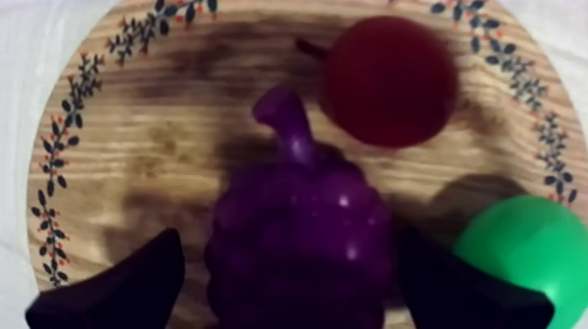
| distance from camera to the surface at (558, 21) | 13 cm |
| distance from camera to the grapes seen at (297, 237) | 9 cm |
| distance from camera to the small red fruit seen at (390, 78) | 10 cm |
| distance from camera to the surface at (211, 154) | 14 cm |
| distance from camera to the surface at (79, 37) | 14 cm |
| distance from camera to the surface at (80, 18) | 14 cm |
